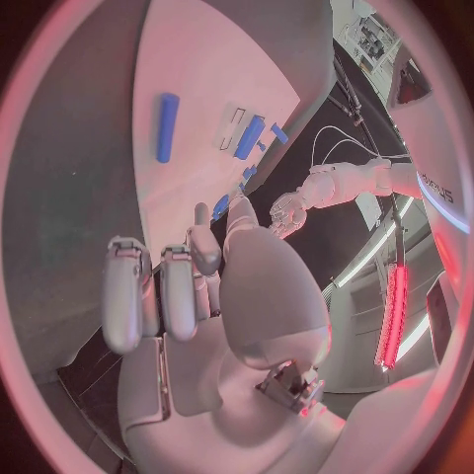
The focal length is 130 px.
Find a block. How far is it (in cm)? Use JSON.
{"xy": [248, 136], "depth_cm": 17.3}
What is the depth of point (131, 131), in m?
0.075
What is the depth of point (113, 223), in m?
0.116
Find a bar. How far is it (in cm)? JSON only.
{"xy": [168, 127], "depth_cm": 8.4}
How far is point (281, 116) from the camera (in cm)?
24.9
